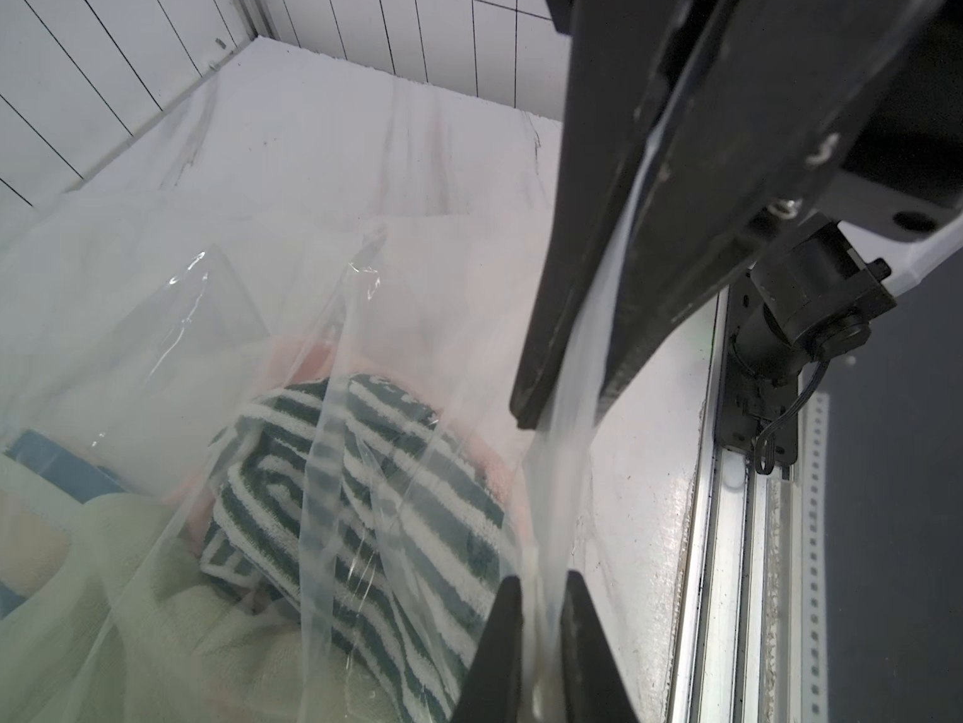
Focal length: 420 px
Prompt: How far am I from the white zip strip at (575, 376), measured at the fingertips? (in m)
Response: about 0.051 m

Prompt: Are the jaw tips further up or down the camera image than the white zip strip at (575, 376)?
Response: down

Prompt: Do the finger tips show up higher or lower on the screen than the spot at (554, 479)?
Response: lower

